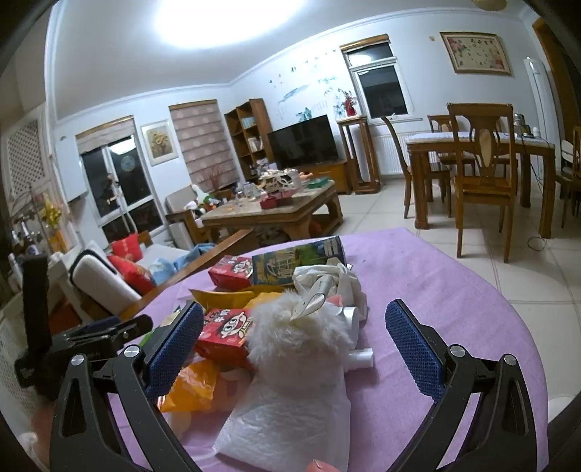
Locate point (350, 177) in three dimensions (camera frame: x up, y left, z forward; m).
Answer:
(0.997, -0.899, 3.260)

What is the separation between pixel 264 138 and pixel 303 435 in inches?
173.19

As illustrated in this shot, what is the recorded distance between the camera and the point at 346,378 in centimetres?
16.5

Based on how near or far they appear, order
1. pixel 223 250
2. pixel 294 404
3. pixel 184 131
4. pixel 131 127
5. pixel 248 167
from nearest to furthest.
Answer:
1. pixel 294 404
2. pixel 223 250
3. pixel 131 127
4. pixel 184 131
5. pixel 248 167

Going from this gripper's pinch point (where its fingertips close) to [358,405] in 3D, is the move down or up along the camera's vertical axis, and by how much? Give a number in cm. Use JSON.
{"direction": "down", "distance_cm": 9.0}

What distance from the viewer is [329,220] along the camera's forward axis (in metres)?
2.262

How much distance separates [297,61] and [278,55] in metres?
0.457

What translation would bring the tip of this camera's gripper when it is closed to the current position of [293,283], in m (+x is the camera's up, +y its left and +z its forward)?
(-0.006, -0.001, 0.109)

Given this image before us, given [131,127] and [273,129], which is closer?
[131,127]

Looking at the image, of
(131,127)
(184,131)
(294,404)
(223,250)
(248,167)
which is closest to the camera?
(294,404)

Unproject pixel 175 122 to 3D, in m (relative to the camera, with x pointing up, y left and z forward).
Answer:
(2.201, 2.120, 3.298)

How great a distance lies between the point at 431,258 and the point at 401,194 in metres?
2.840

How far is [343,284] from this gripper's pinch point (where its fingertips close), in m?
0.096

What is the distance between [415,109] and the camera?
2.540 metres

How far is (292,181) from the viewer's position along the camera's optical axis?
2152mm

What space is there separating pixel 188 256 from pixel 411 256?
1.107 metres

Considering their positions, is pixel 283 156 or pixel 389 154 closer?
pixel 389 154

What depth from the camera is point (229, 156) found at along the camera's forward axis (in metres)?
4.302

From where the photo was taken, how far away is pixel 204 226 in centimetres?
260.9

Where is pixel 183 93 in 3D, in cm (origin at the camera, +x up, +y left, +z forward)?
(289.8, 209.2, 328.9)

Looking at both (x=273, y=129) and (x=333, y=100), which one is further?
(x=273, y=129)

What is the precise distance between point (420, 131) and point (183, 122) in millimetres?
4062

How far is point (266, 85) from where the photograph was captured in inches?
140.96

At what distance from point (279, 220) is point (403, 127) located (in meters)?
2.586

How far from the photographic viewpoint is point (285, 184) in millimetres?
2241

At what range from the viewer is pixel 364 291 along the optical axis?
25.5cm

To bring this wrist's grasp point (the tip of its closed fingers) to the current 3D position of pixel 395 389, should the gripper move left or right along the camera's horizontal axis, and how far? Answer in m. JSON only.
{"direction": "right", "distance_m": 0.080}
